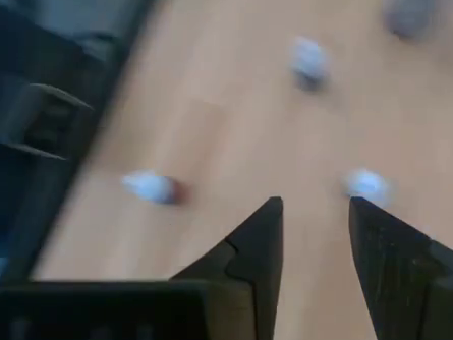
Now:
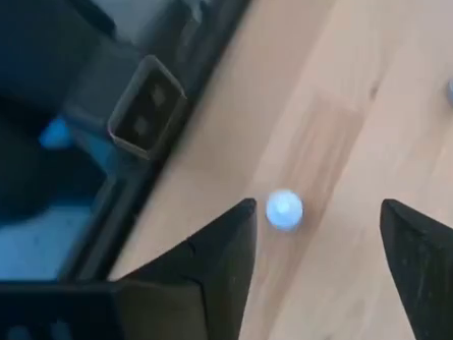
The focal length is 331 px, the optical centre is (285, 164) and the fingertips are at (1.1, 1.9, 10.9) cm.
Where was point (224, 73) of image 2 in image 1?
[125, 89]
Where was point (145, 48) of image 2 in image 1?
[38, 76]
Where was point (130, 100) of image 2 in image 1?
[33, 116]
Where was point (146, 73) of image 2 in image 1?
[39, 95]
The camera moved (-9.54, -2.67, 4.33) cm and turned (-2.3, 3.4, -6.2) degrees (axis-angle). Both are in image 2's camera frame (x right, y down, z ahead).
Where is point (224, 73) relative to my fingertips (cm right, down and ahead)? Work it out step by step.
In image 1: (125, 89)
Lens distortion: small
With the camera's turn undone = (125, 89) rotated by (2.3, -3.4, 6.2) degrees = (108, 54)
Parallax in x = 108 - 224 = -116 px
Pixels from centre = 108 - 285 = -177 px
Depth = (focal length × move right - pixels from centre × move ahead) / parallax = (331 × (-9.54) - (-177) × 4.33) / (-116) = (-3157.74 - (-766.41)) / (-116) = -2391.33 / (-116) = 20.6 cm
Right of the camera = (x - centre x) × depth / focal length = (224 - 285) × 20.6 / 331 = -3.8 cm
Down from the camera = (y - centre y) × depth / focal length = (73 - 164) × 20.6 / 331 = -5.7 cm
Offset = (right, down, depth) - fingertips = (-3.8, -5.7, 20.6) - (1.1, 1.9, 10.9) = (-4.9, -7.6, 9.7) cm
Would the fingertips close on that exact spot? no
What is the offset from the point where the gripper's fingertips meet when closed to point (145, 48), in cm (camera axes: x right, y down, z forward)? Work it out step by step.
In image 1: (38, 76)
Lens distortion: small
With the camera's turn undone = (38, 76) rotated by (2.3, -3.4, 6.2) degrees = (15, 28)
Parallax in x = 15 - 145 = -130 px
Pixels from centre = 15 - 285 = -270 px
Depth = (focal length × move right - pixels from centre × move ahead) / parallax = (331 × (-9.54) - (-270) × 4.33) / (-130) = (-3157.74 - (-1169.1)) / (-130) = -1988.64 / (-130) = 15.3 cm
Right of the camera = (x - centre x) × depth / focal length = (145 - 285) × 15.3 / 331 = -6.5 cm
Down from the camera = (y - centre y) × depth / focal length = (48 - 164) × 15.3 / 331 = -5.4 cm
Offset = (right, down, depth) - fingertips = (-6.5, -5.4, 15.3) - (1.1, 1.9, 10.9) = (-7.6, -7.3, 4.4) cm
Would the fingertips close on that exact spot? no
